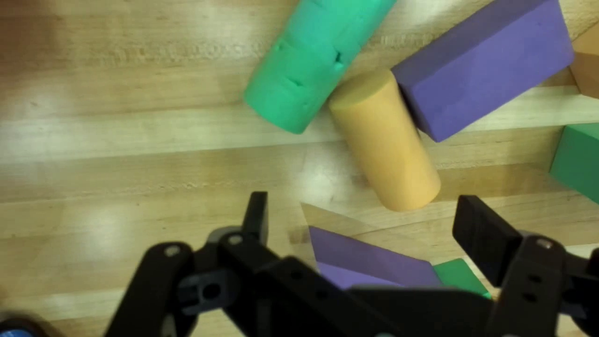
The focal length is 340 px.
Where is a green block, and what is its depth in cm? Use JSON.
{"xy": [460, 275], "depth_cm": 25.4}
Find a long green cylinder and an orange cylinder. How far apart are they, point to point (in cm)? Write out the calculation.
Long green cylinder: at (318, 61), depth ≈ 15.6 cm
Orange cylinder: at (386, 144), depth ≈ 17.5 cm
Offset across the image ≈ 5.1 cm
Depth offset = 17.5 - 15.6 = 1.9 cm
Straight-line distance = √(offset across the image² + depth offset²) = √(5.1² + 1.9²) = 5.4 cm
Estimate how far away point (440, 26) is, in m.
0.190
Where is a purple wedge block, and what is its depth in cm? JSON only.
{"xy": [369, 258], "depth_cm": 23.4}
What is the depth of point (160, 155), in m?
0.208
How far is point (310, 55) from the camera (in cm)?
15.4
